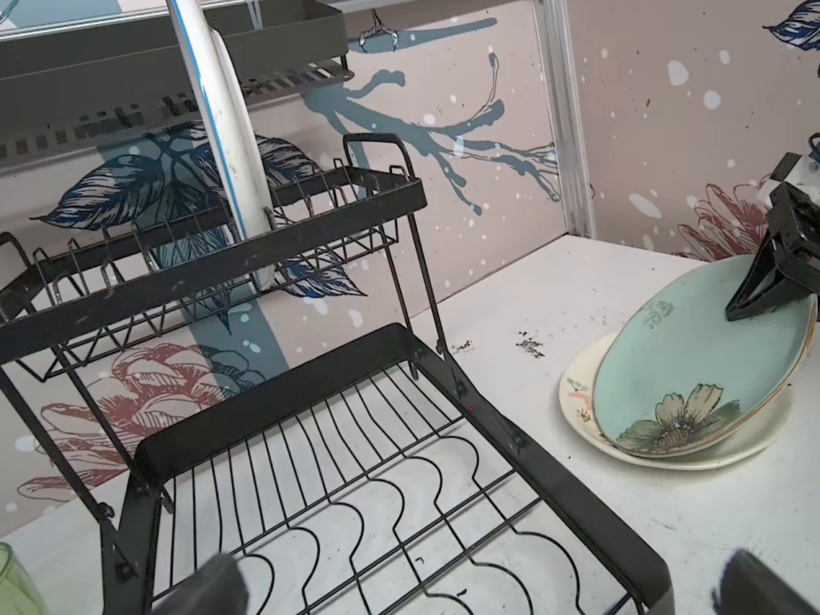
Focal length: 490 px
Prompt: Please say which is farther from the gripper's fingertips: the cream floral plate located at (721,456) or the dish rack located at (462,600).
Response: the cream floral plate

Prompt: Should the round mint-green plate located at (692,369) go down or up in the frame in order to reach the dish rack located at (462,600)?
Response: down

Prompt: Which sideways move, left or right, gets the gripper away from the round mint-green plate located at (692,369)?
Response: left

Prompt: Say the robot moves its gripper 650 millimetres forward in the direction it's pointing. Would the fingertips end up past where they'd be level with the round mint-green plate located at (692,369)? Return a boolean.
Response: true

